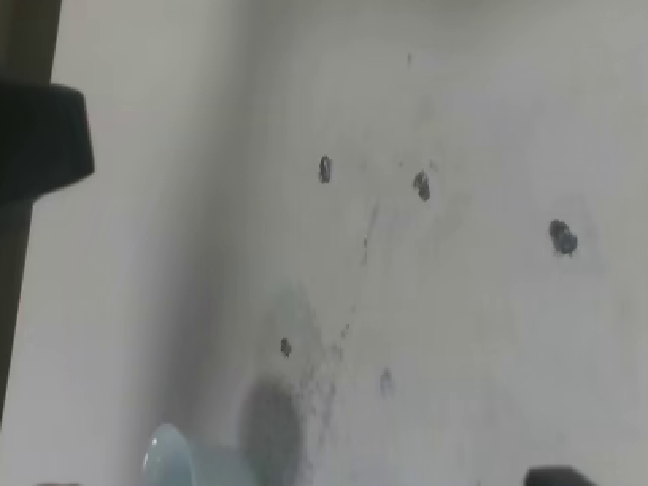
Between the surface at [210, 105] and the surface at [380, 310], the one lying at greater depth is the surface at [210, 105].
The actual distance between the surface at [434, 423] and the surface at [210, 105] is close to 0.22 m.
Relative to the camera, the surface at [235, 470] sits at a depth of 0.40 m.
Along the camera's viewing axis, the surface at [40, 0] is 1.73 m out.
Taking the surface at [447, 77] as the reference, the surface at [167, 408] is farther away by 0.18 m.
In camera coordinates, the surface at [434, 423] has a depth of 0.31 m.
As the crow flies, the surface at [235, 470] to the surface at [447, 77] is 0.19 m.
Going straight from the surface at [167, 408] to the surface at [380, 310] covers 0.19 m.
